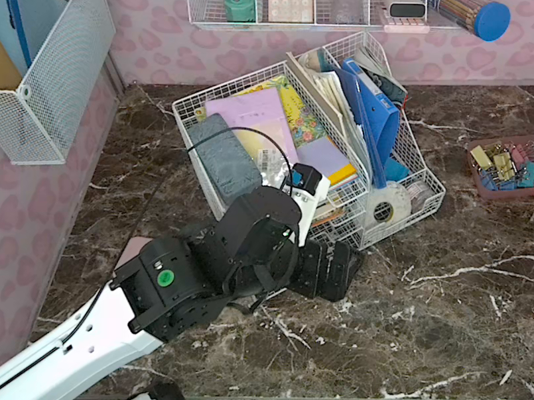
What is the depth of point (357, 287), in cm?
90.8
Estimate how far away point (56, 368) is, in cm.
41.3
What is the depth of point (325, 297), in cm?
58.0
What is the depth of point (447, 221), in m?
0.993
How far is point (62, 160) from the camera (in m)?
0.808
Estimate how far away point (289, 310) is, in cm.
88.3
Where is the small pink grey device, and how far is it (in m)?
(403, 10), 0.908 m
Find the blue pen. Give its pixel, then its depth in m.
(16, 18), 0.689 m
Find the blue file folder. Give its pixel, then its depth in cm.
(376, 116), 89.5 cm
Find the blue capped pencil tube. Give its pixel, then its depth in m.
(489, 20), 0.847 m
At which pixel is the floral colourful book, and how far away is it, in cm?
(302, 124), 88.1 cm
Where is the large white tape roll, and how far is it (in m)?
(399, 200), 0.949 m
